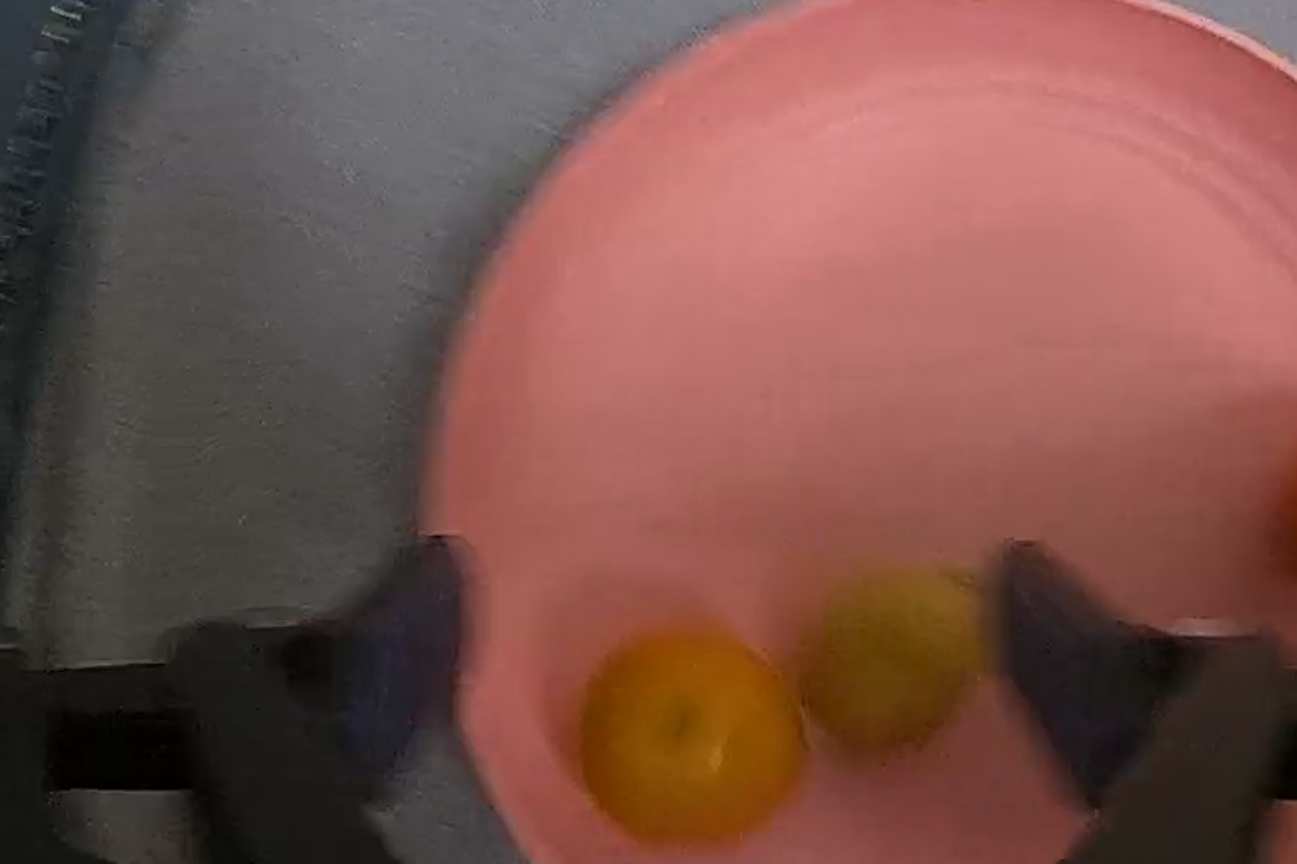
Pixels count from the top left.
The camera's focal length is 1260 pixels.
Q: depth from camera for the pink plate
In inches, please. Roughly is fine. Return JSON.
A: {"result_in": 9}
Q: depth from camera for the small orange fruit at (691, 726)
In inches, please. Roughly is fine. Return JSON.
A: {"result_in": 7}
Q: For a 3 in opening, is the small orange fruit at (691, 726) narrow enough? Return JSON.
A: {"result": true}
